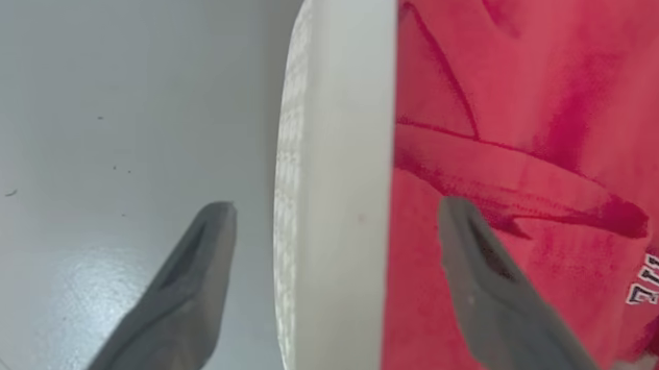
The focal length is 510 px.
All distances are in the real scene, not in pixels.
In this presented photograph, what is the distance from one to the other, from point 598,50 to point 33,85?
21.1cm

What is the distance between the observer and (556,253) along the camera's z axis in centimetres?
15.4

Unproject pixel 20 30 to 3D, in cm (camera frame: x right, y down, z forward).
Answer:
(-12.2, -6.1, 19.5)

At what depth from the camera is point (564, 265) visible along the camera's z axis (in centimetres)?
15.5

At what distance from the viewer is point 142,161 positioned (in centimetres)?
21.2

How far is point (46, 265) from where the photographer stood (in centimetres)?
20.8

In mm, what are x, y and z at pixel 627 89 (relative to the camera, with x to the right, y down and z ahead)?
(99, -32, 161)

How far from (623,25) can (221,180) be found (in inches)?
6.45

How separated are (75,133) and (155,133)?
31 mm

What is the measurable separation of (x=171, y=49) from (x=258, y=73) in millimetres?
37

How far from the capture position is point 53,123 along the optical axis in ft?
0.67

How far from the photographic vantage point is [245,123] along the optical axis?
218mm

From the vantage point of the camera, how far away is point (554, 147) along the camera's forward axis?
0.16 metres

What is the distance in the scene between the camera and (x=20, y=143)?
0.20 m

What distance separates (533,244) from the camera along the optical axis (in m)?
0.15

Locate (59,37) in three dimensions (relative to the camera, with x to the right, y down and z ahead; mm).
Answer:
(-108, -59, 199)

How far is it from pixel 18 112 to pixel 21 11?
40 millimetres

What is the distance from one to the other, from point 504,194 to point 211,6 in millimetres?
142
